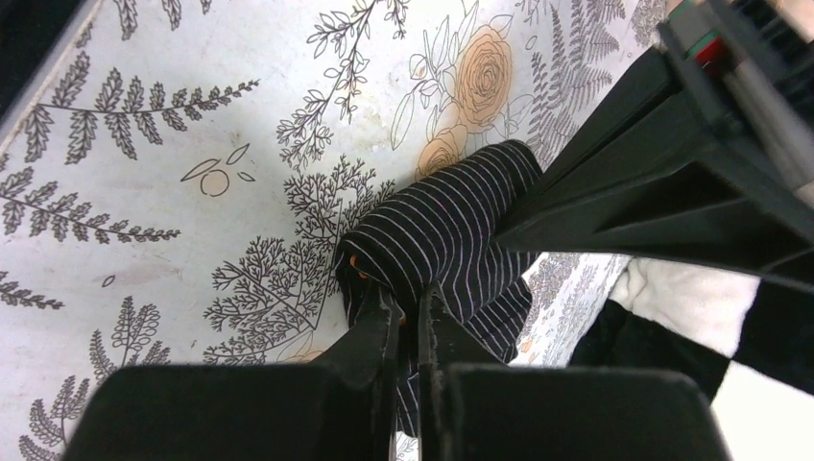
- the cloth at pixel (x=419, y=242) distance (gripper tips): 23 millimetres.
